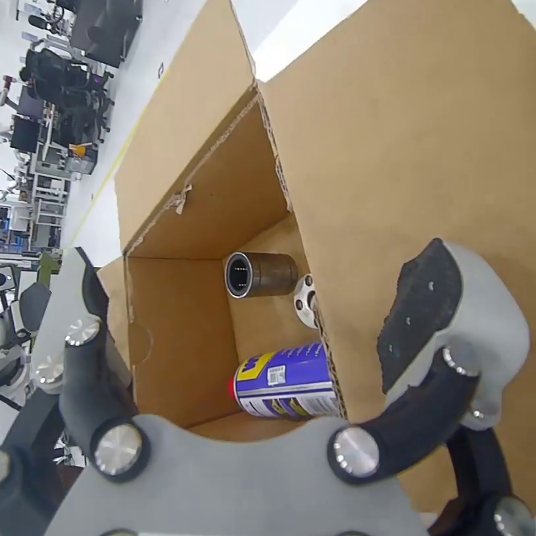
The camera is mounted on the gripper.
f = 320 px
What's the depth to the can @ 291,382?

approx. 30.2 centimetres

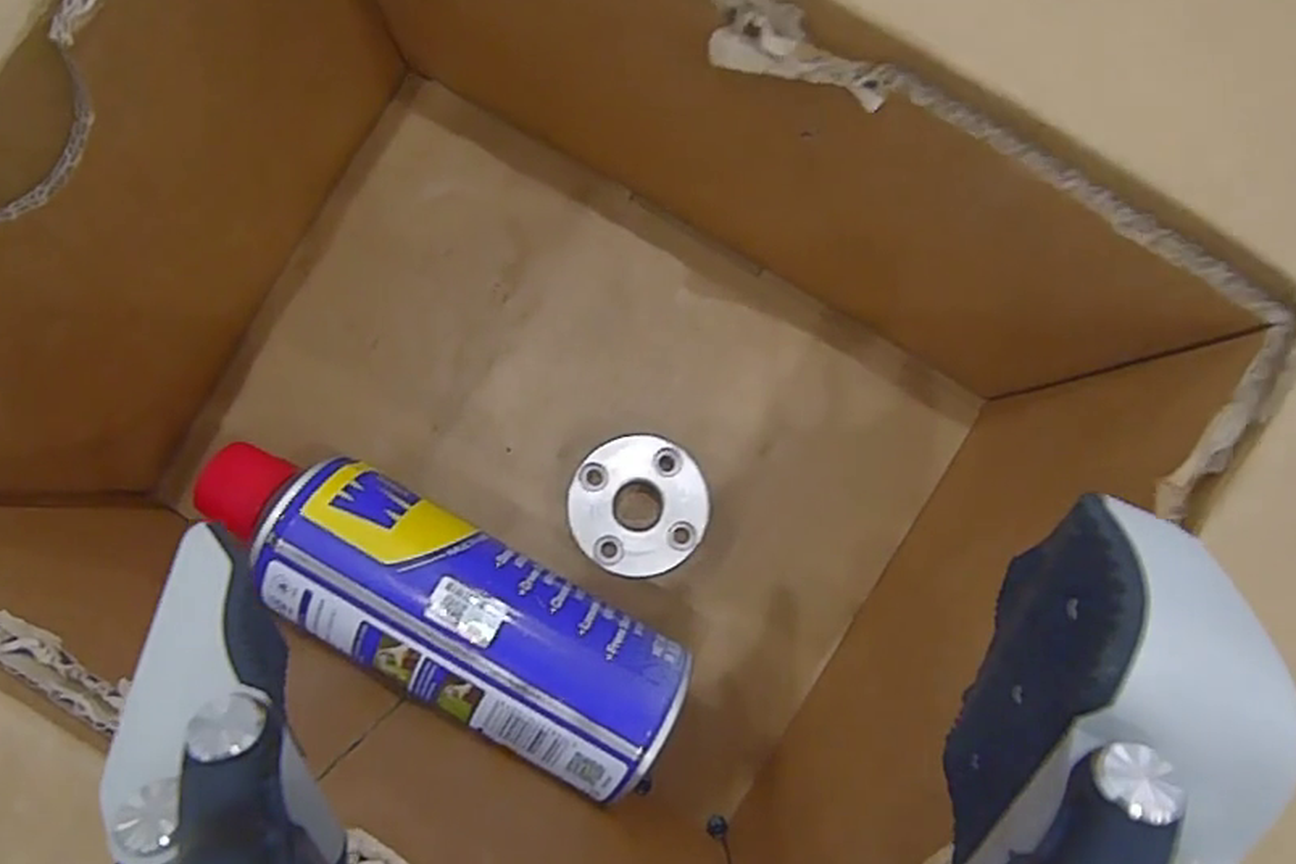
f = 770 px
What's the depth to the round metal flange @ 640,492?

approx. 31.9 centimetres

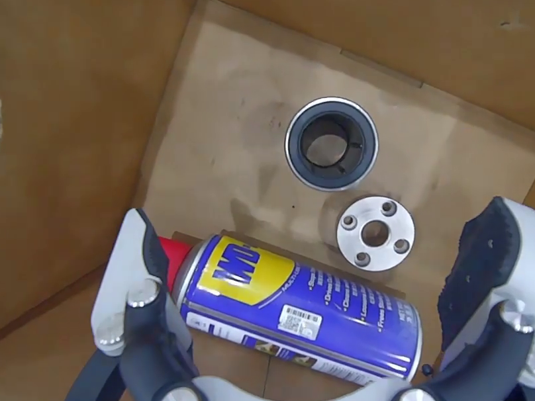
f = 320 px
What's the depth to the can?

approx. 19.5 centimetres

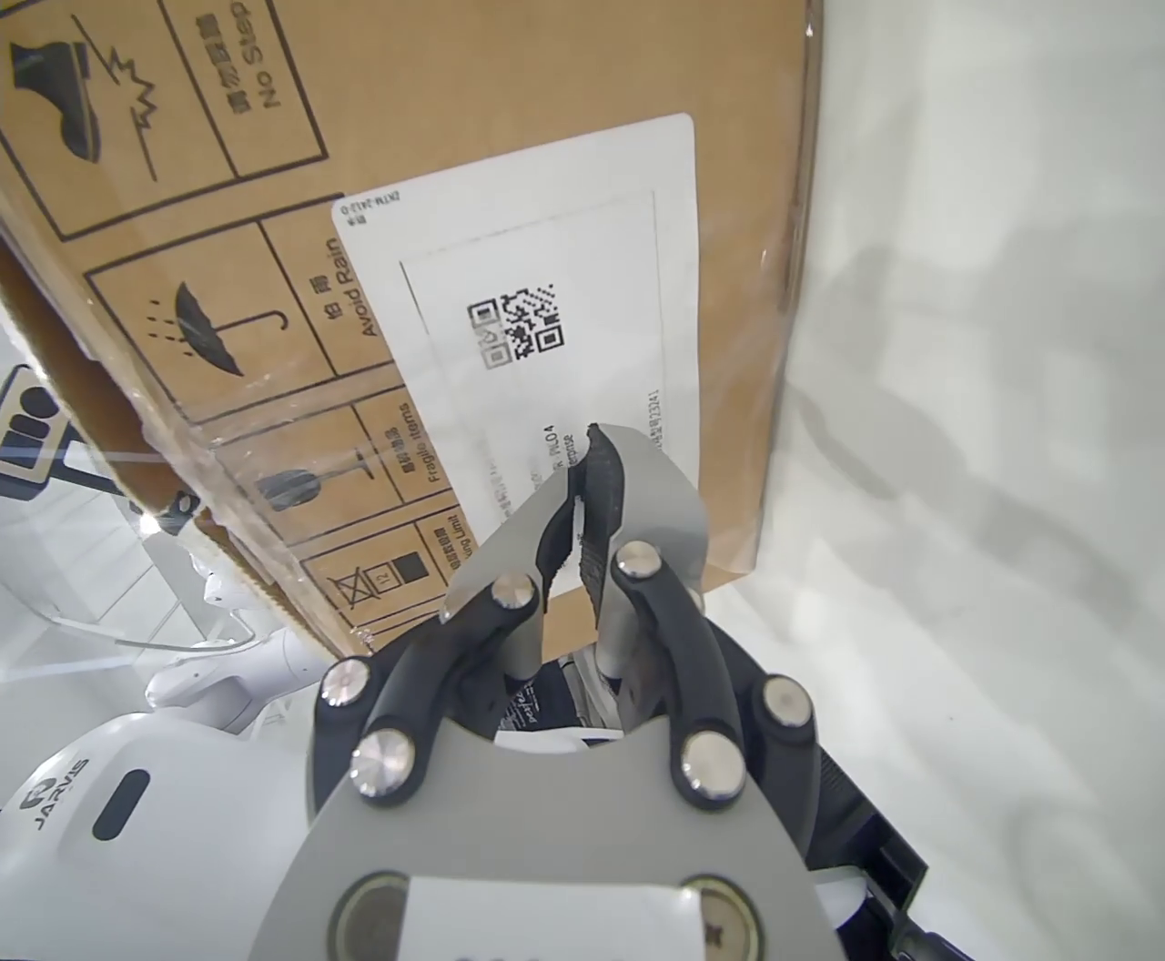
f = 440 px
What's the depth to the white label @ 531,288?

approx. 9.4 centimetres

